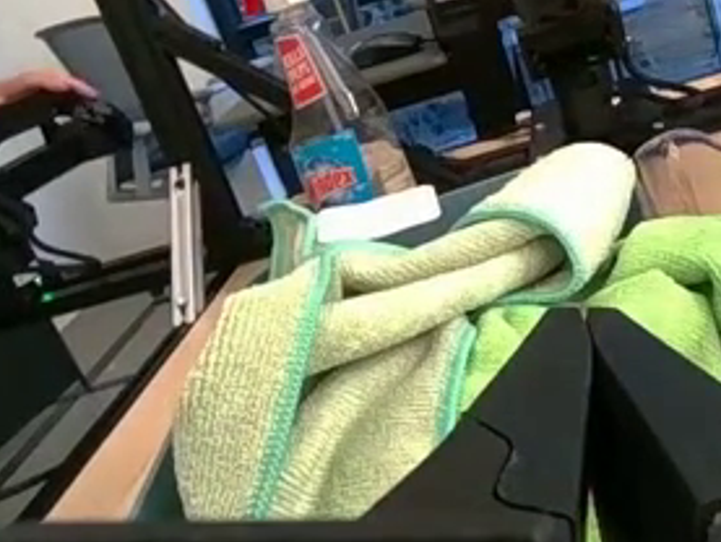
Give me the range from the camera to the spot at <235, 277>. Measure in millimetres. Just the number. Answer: 819
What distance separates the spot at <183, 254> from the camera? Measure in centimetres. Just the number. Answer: 79.0
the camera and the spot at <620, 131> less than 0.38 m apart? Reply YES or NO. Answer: NO
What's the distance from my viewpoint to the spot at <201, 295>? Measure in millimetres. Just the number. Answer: 784
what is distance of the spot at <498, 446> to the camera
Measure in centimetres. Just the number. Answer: 6.8
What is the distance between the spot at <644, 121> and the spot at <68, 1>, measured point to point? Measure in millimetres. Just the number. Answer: 3488
